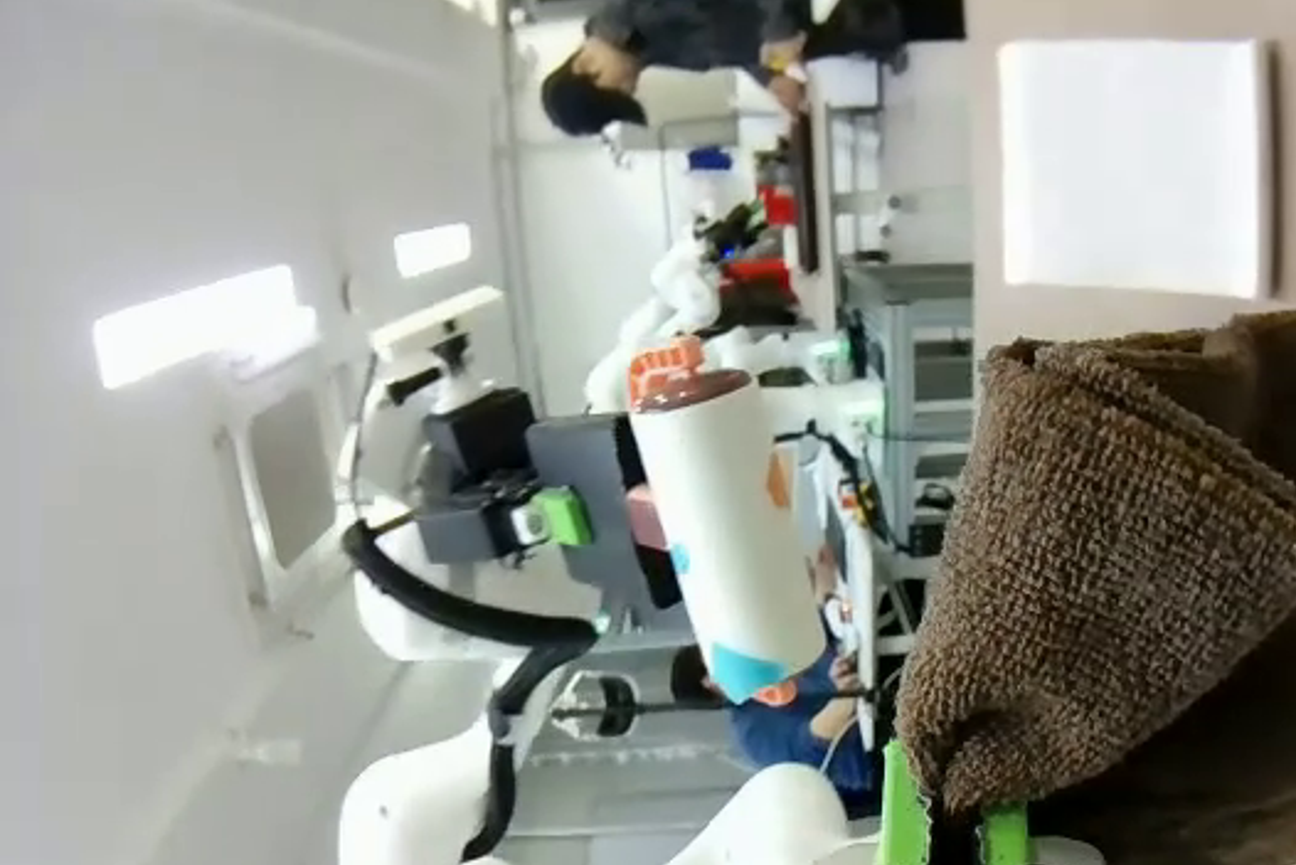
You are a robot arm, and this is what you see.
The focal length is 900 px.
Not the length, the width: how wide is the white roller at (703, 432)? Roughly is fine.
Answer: 4cm
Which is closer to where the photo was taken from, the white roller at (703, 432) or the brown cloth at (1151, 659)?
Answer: The brown cloth
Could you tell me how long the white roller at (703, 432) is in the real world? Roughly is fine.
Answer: 11cm
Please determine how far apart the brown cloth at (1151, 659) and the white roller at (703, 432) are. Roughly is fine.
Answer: 19cm
